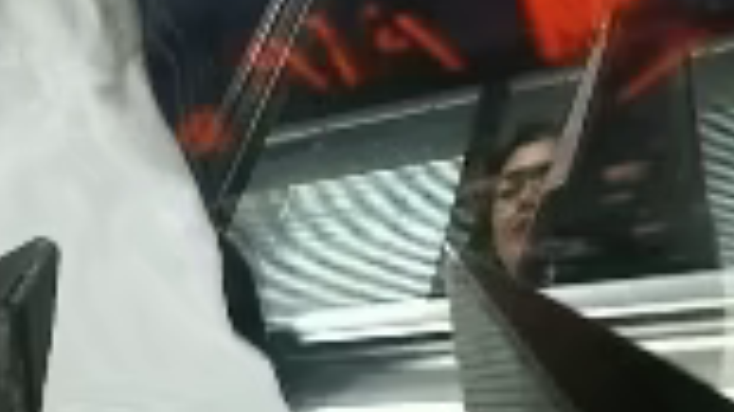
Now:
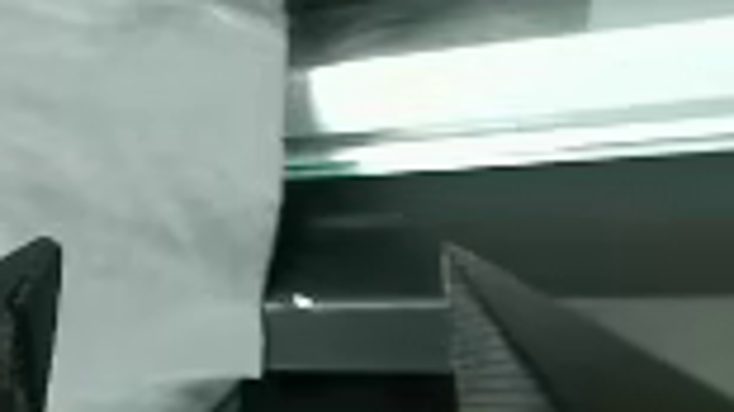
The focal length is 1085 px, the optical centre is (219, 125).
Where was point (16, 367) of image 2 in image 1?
on the gripper
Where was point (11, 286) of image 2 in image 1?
on the gripper
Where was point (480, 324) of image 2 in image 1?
on the gripper
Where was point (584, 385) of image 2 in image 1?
on the gripper
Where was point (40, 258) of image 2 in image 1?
on the gripper
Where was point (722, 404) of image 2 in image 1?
on the gripper
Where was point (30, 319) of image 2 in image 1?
on the gripper
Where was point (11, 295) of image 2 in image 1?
on the gripper
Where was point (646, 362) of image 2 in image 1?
on the gripper
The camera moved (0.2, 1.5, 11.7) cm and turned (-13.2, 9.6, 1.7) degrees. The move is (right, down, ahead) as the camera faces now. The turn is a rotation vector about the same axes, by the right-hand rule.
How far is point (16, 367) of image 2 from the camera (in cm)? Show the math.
Match in image 1: it moves with the camera, so can't triangulate
Depth by eye ≈ 14.3 cm
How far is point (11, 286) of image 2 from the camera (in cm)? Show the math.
Match in image 1: it moves with the camera, so can't triangulate
Depth by eye ≈ 14.3 cm
